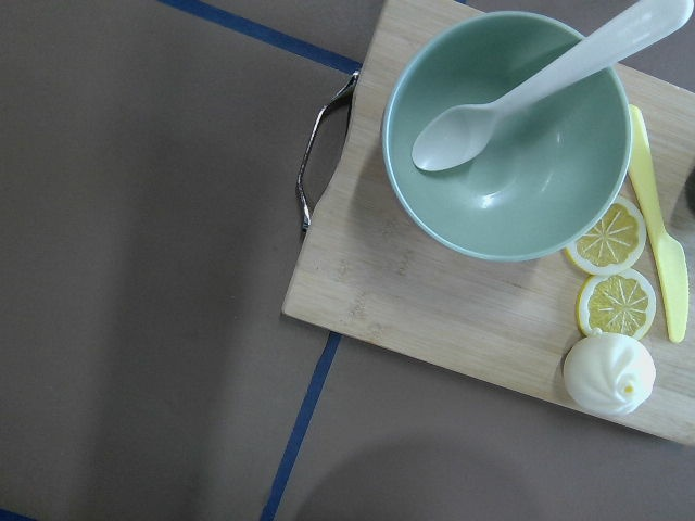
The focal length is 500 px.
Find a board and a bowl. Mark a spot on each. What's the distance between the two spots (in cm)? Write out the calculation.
Board: pixel (434, 305), depth ≈ 35.3 cm
Bowl: pixel (521, 217), depth ≈ 31.2 cm
Offset in the image plane ≈ 7.5 cm
Depth offset = 35.3 − 31.2 = 4.1 cm
Total distance = √(offset in the image plane² + depth offset²) = √(7.5² + 4.1²) = 8.5 cm
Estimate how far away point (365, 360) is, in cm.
36.3
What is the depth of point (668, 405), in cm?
36.9
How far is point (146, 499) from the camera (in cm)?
36.6
